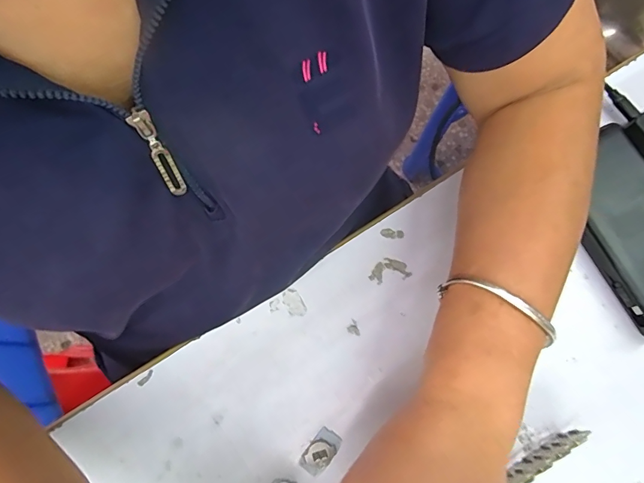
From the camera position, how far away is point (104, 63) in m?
0.179

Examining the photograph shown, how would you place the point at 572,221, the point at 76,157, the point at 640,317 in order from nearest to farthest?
the point at 76,157, the point at 572,221, the point at 640,317

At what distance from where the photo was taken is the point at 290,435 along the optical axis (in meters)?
0.294

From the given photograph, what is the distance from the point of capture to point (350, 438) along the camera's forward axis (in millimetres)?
289

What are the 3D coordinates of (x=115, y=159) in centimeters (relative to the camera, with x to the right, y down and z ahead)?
(-9.2, -3.7, 19.4)

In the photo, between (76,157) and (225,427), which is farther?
(225,427)

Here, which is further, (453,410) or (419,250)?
(419,250)

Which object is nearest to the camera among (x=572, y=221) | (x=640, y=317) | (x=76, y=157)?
(x=76, y=157)

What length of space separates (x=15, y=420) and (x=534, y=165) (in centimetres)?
33.7

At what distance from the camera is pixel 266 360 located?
311 mm

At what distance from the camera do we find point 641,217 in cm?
29.0

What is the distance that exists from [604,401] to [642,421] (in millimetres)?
28

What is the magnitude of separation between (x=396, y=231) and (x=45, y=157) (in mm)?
228

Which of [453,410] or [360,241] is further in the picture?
[360,241]

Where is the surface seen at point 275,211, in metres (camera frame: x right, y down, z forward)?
(-0.025, -0.017, 0.234)

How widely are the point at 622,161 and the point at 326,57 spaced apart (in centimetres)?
26.0

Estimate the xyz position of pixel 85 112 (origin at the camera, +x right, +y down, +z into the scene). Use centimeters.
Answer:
(-9.7, -5.3, 18.0)

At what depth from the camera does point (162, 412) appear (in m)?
0.306

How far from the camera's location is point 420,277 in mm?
315

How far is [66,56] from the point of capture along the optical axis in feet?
0.562

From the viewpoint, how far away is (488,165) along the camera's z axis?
9.62 inches

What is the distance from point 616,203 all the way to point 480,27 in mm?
187

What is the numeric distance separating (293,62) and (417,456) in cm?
18.8
